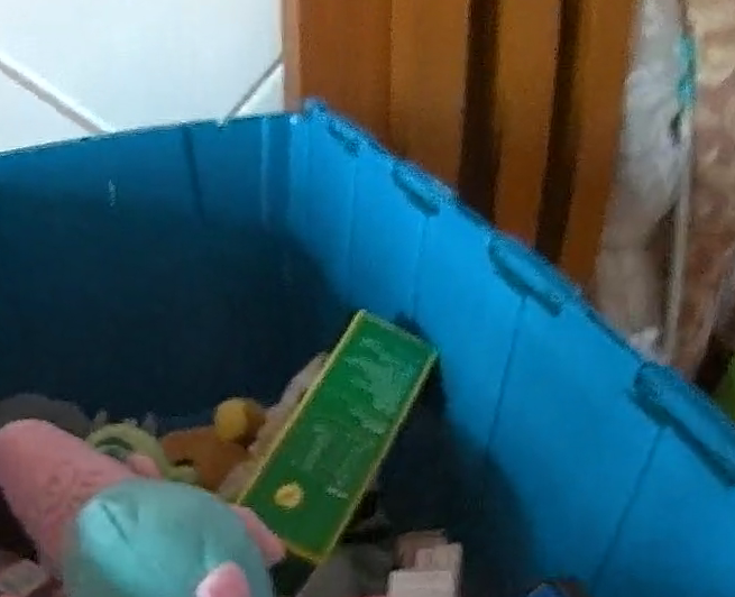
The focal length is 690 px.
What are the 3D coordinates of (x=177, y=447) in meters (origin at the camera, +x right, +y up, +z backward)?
(-0.136, -0.107, -0.478)

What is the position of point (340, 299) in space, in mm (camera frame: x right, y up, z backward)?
(-20, 0, -528)

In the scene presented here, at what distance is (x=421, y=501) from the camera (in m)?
0.426

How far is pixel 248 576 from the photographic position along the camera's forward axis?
0.228m

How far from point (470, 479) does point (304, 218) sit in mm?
287

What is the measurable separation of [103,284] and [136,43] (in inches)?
13.64

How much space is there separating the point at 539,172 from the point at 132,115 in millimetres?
530

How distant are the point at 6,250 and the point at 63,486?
312 millimetres

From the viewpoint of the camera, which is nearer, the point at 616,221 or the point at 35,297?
the point at 35,297

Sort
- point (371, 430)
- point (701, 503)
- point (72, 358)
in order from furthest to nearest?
point (72, 358) → point (371, 430) → point (701, 503)

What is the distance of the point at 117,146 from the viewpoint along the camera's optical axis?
0.528 metres

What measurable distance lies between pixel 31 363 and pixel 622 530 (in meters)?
0.512

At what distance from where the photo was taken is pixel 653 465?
0.822 feet

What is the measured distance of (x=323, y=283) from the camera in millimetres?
557

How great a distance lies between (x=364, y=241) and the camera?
0.481 metres

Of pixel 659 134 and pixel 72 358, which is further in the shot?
pixel 659 134

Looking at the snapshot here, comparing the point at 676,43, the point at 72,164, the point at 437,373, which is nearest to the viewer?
the point at 437,373

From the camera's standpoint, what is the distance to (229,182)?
22.84 inches

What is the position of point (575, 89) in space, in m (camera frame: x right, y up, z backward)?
(0.290, 0.286, -0.889)

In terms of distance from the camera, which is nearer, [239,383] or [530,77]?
[239,383]

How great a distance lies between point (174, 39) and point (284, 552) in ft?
2.201

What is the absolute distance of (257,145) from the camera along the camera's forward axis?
0.579 metres

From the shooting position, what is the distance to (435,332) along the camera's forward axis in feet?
1.318
